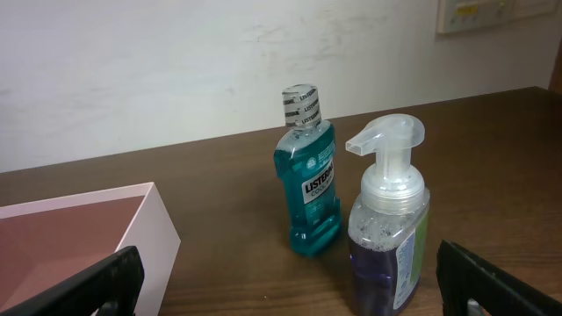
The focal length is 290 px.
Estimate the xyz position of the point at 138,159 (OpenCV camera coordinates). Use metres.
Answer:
(-0.298, 0.005, 0.603)

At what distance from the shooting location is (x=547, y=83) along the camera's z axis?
61.2 centimetres

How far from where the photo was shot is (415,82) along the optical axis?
59.8cm

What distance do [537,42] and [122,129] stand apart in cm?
88.1

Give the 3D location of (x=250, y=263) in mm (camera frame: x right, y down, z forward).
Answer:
(-31, 118, 314)

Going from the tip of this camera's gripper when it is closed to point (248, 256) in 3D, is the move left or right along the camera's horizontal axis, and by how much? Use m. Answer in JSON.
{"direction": "left", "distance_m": 0.033}

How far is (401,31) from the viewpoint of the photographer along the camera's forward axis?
54.7 centimetres

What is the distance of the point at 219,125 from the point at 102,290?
571mm

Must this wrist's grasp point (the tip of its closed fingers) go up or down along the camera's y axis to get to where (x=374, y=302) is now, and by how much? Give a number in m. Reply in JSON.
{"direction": "down", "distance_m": 0.080}

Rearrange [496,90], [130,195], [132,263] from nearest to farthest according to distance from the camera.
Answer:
[132,263], [130,195], [496,90]

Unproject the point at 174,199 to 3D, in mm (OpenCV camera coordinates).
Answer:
(-165, 67, 450)

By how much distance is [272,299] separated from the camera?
0.271 m

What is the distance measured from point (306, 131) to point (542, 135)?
43.3 centimetres

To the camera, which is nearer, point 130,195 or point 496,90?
point 130,195

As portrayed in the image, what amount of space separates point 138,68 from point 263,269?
1.545ft

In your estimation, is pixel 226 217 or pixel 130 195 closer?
pixel 130 195

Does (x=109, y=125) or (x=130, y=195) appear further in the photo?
(x=109, y=125)

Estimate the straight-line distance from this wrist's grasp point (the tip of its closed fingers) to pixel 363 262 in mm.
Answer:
131

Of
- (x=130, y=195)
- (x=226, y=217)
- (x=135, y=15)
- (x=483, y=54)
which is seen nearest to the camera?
(x=130, y=195)

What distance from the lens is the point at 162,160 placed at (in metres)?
0.579

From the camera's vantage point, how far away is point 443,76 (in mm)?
594

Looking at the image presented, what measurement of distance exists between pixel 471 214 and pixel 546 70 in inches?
19.99

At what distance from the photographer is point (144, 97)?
588mm

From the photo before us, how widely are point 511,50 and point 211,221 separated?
0.670 meters

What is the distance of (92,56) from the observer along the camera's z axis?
0.545 meters

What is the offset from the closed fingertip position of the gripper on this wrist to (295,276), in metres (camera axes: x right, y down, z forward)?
(0.017, 0.087, 0.194)

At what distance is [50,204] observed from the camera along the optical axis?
0.318 metres
